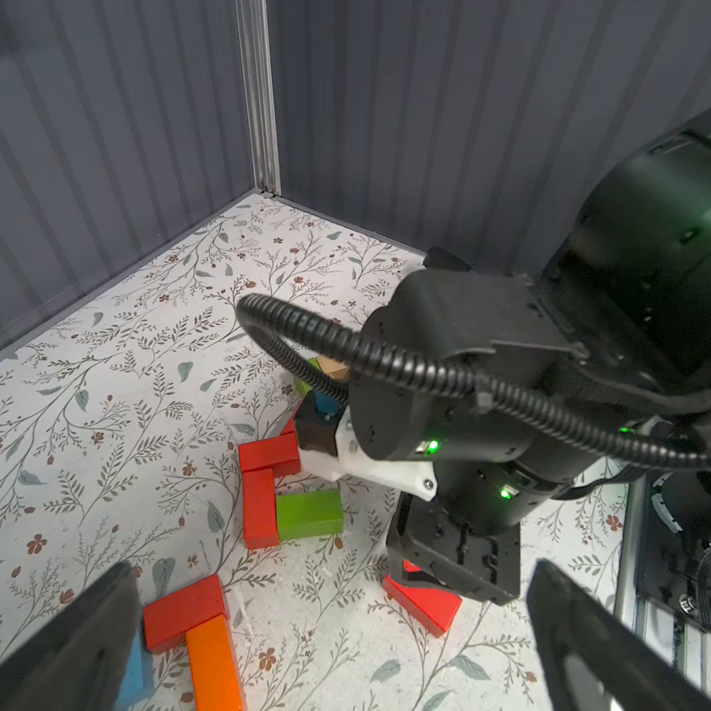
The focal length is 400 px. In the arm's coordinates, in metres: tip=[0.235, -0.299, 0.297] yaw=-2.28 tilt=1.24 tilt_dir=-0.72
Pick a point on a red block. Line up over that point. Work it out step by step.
Red block: pixel (171, 615)
Spot straight below the gripper: (325, 709)
Offset right in the picture ≈ -0.120 m
Offset up in the picture ≈ 0.051 m
Picture right, in the arm's axes = (cos(yaw), sin(yaw)) = (cos(-2.28), sin(-2.28)) = (-0.651, -0.759)
Picture up, in the arm's axes = (-sin(yaw), cos(yaw)) = (0.759, -0.651)
Move = offset right × picture right + offset up × picture up = -0.120 × (-0.651, -0.759) + 0.051 × (0.759, -0.651) = (0.117, 0.058) m
Goal = tip + move = (0.235, -0.299) + (0.117, 0.058) = (0.352, -0.241) m
Length of the move = √(0.117² + 0.058²) = 0.131 m
Lined up before the move (within 0.02 m)? 0.131 ≥ 0.02, so no
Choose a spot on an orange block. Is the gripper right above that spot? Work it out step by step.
Orange block: pixel (218, 672)
Spot straight below the gripper: (325, 709)
Offset right in the picture ≈ -0.077 m
Offset up in the picture ≈ 0.017 m
Picture right, in the arm's axes = (cos(yaw), sin(yaw)) = (cos(-2.28), sin(-2.28)) = (-0.651, -0.759)
Picture up, in the arm's axes = (-sin(yaw), cos(yaw)) = (0.759, -0.651)
Move = offset right × picture right + offset up × picture up = -0.077 × (-0.651, -0.759) + 0.017 × (0.759, -0.651) = (0.063, 0.047) m
Goal = tip + move = (0.235, -0.299) + (0.063, 0.047) = (0.298, -0.252) m
Length of the move = √(0.063² + 0.047²) = 0.079 m
Lined up (within 0.02 m)? 0.079 ≥ 0.02, so no
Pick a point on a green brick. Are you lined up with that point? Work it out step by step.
Green brick: pixel (309, 514)
Spot straight below the gripper: (325, 709)
Offset right in the picture ≈ -0.015 m
Offset up in the picture ≈ 0.125 m
Picture right, in the arm's axes = (cos(yaw), sin(yaw)) = (cos(-2.28), sin(-2.28)) = (-0.651, -0.759)
Picture up, in the arm's axes = (-sin(yaw), cos(yaw)) = (0.759, -0.651)
Move = offset right × picture right + offset up × picture up = -0.015 × (-0.651, -0.759) + 0.125 × (0.759, -0.651) = (0.105, -0.070) m
Goal = tip + move = (0.235, -0.299) + (0.105, -0.070) = (0.340, -0.369) m
Length of the move = √(0.105² + (-0.070)²) = 0.126 m
Lined up (within 0.02 m)? 0.126 ≥ 0.02, so no
